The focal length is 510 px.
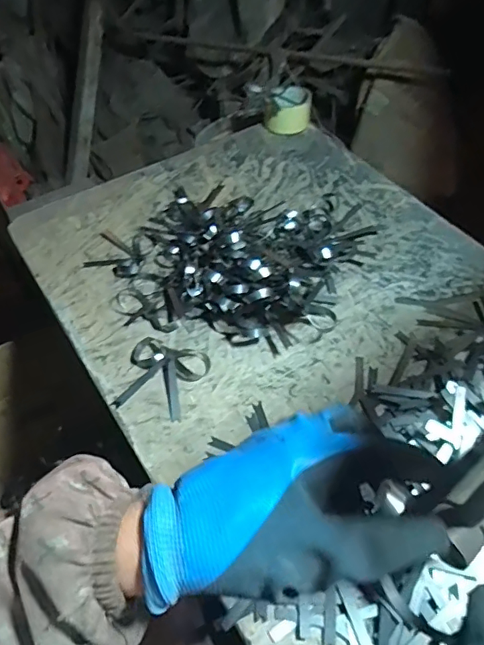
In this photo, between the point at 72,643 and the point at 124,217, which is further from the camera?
the point at 124,217

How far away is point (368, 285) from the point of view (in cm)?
67.1

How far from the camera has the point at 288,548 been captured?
0.762ft

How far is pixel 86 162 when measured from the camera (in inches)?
62.75

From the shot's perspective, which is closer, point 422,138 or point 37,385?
point 37,385

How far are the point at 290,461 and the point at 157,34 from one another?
6.314 feet

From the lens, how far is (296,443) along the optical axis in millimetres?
263

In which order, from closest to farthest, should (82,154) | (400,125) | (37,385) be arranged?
(37,385) → (400,125) → (82,154)

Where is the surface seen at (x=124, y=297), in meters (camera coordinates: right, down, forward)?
(-0.150, -0.032, 0.650)

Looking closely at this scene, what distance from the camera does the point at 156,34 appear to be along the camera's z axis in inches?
71.02

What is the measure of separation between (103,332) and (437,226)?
1.615ft

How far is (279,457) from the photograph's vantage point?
0.837ft

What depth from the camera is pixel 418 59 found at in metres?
1.476

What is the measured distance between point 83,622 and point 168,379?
346mm

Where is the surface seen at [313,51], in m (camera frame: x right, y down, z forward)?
(0.224, -0.843, 1.584)

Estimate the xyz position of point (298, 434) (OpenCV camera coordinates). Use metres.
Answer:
(0.030, 0.059, 0.269)

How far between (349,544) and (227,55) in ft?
5.740

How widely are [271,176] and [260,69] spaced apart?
82.8 centimetres

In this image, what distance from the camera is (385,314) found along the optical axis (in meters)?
0.639

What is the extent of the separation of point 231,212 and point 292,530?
0.497 m

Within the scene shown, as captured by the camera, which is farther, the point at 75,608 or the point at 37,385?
the point at 37,385

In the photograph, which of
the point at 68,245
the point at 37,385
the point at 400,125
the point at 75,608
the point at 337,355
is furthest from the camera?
the point at 400,125

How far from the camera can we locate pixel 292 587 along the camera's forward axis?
0.763 ft
